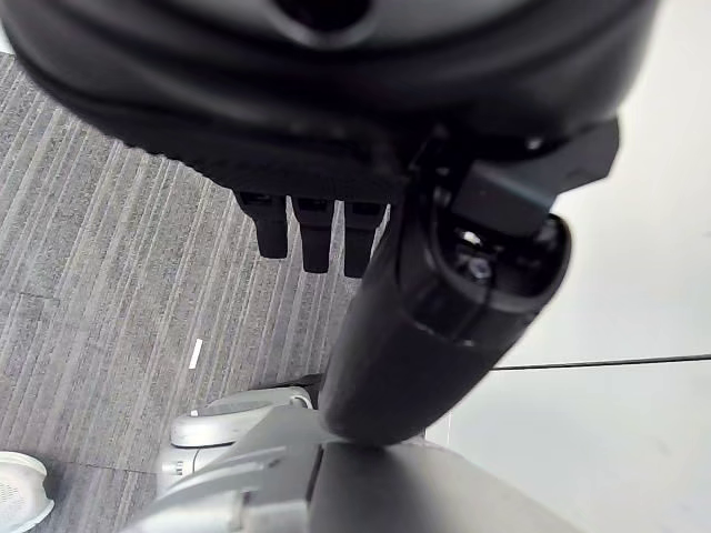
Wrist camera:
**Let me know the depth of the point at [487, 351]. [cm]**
6.1 cm

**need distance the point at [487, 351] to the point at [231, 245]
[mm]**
647 mm

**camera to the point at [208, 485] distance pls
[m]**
0.092 m

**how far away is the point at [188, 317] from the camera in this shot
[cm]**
58.9 cm

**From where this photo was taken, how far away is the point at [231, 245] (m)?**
0.637 m

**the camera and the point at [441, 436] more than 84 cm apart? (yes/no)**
no

